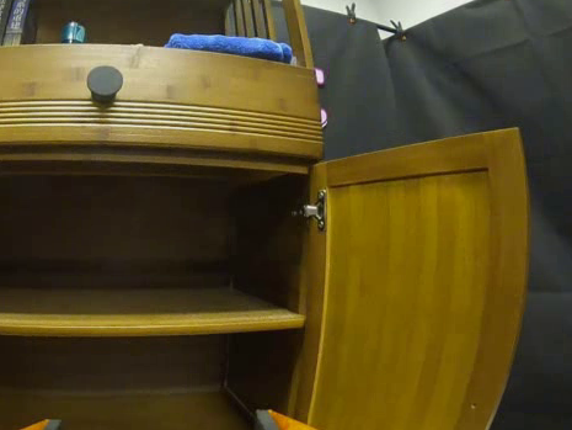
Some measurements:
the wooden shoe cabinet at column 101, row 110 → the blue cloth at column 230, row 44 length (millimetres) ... 239
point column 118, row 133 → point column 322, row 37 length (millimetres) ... 1129
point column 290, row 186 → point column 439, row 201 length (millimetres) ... 281
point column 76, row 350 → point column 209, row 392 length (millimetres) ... 341
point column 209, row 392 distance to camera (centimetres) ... 84.4
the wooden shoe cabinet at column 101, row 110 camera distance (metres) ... 0.411
